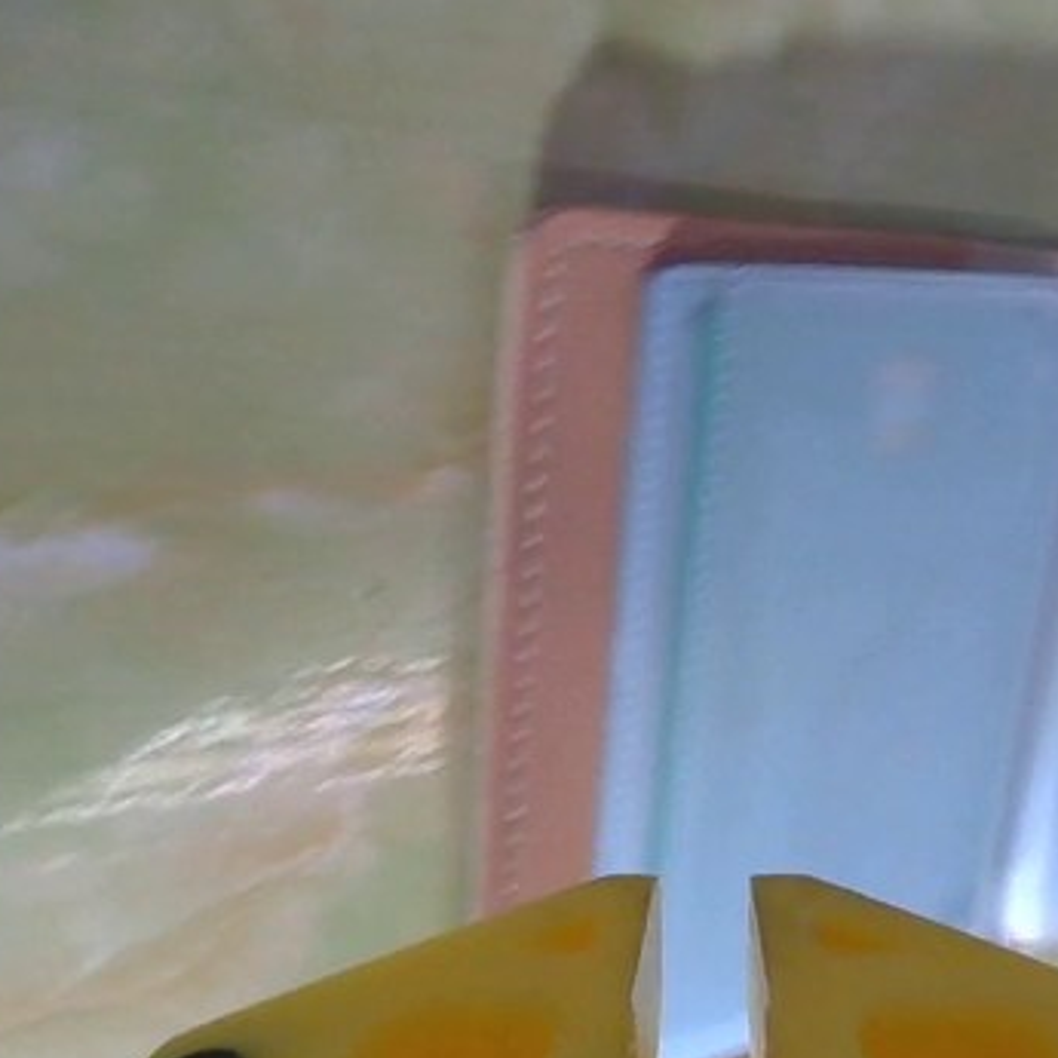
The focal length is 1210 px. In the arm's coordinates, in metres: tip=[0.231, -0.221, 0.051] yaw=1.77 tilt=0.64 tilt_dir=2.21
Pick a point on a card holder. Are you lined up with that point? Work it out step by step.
Card holder: pixel (936, 578)
Going straight down, the gripper lands at: (526, 710)
Error right in the picture ~ 0.049 m
Error up in the picture ~ 0.007 m
Picture right, in the arm's axes = (cos(yaw), sin(yaw)) = (cos(1.77), sin(1.77)) = (-0.198, 0.980)
Picture up, in the arm's axes = (-sin(yaw), cos(yaw)) = (-0.980, -0.198)
Move = error right * picture right + error up * picture up = 0.049 * (-0.198, 0.980) + 0.007 * (-0.980, -0.198) = (-0.017, 0.047) m
Target = tip + move = (0.231, -0.221) + (-0.017, 0.047) = (0.214, -0.174) m
Length of the move = sqrt((-0.017)**2 + 0.047**2) = 0.050 m
Lined up (within 0.02 m)? 0.050 >= 0.02, so no
